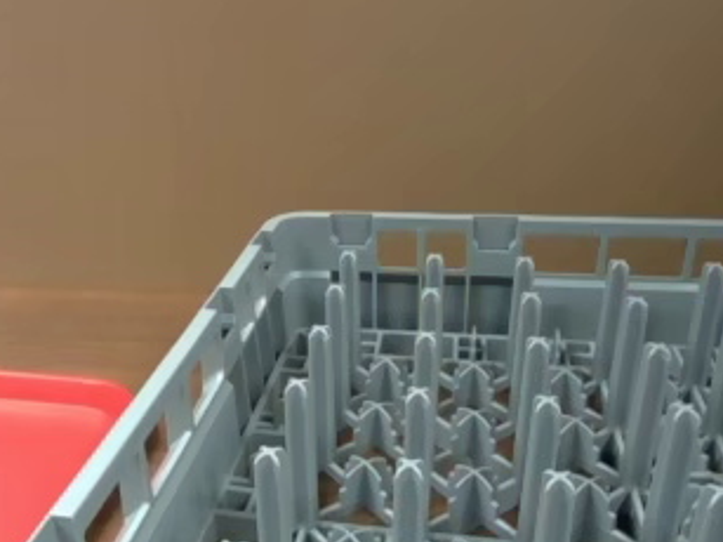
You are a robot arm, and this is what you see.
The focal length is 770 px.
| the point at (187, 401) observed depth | 13.4 in |
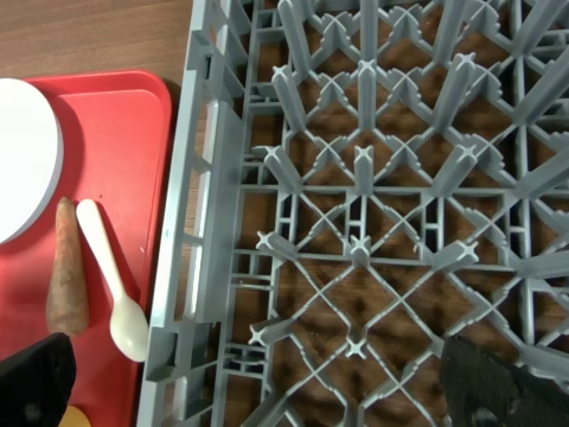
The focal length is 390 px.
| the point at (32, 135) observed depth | 14.9 in |
